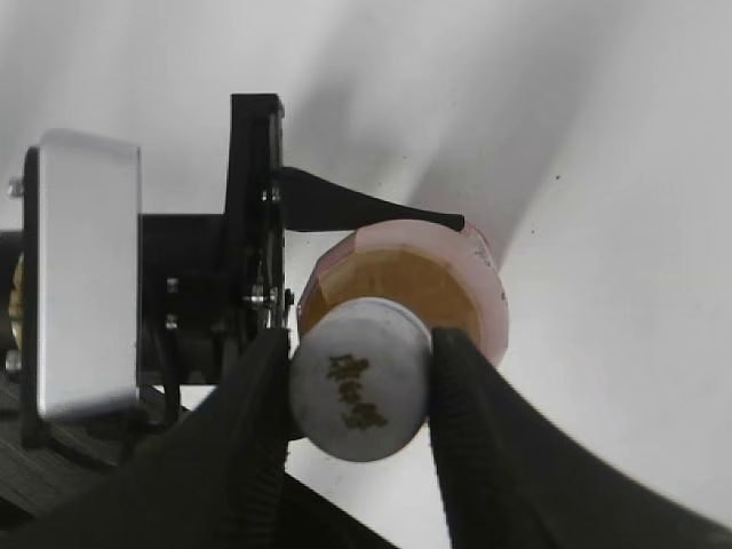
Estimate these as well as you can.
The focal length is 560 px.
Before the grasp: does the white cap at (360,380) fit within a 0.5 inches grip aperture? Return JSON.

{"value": false}

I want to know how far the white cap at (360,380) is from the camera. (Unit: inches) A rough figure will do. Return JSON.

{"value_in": 4}

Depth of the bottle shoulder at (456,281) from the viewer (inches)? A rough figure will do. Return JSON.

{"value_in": 6}

